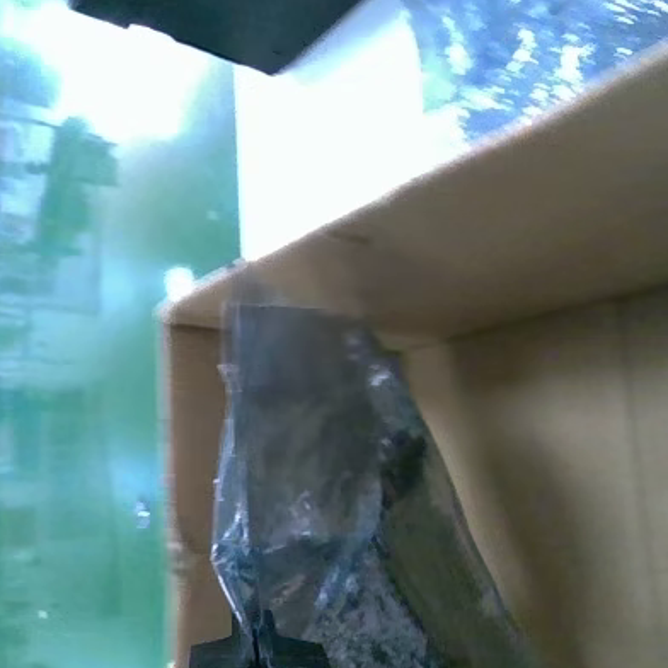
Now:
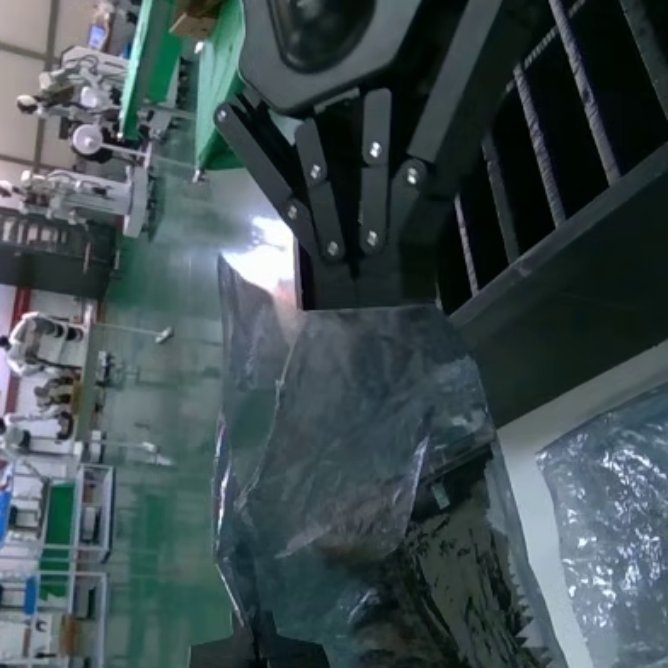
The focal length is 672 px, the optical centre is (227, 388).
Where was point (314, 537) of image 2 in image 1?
moved
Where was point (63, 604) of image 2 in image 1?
out of view
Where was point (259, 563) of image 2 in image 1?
moved
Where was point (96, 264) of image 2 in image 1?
out of view
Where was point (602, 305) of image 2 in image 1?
out of view
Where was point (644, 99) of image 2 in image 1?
out of view
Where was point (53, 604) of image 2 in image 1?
out of view
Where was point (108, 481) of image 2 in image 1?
out of view
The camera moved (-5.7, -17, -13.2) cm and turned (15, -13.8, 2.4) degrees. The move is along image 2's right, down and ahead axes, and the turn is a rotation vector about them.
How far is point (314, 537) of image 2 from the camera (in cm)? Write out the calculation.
In image 1: it moved, so can't triangulate
Depth ≈ 17.0 cm
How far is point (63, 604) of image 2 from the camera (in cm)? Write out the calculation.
In image 1: out of view, so can't triangulate
Depth ≈ 591.4 cm
